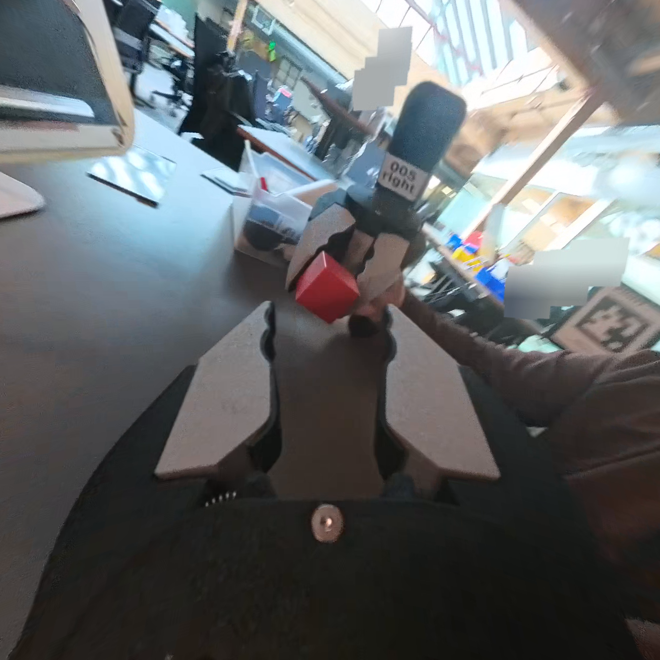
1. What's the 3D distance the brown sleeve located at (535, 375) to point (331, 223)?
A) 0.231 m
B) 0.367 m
B
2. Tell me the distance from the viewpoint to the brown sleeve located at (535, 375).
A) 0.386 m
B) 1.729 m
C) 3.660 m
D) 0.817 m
A
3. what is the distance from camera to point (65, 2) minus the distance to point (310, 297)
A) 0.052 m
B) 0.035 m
B
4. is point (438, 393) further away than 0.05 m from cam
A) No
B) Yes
B
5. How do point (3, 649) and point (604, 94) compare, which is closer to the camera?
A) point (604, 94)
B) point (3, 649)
B
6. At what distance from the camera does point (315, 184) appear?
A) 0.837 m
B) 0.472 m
B
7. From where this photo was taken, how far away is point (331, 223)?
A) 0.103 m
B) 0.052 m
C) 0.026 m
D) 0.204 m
D
